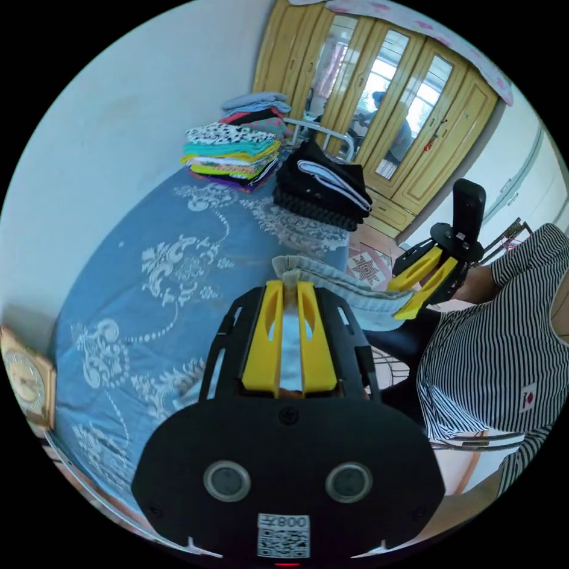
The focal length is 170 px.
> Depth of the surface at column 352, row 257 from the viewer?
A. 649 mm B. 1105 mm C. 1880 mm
C
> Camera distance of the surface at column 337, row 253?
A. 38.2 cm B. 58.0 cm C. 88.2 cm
C
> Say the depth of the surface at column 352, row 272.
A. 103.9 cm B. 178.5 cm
B
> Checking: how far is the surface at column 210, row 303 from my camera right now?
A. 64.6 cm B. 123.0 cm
A
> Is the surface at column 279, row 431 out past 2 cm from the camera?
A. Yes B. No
A
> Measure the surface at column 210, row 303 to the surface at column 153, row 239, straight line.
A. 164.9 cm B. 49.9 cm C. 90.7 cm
B
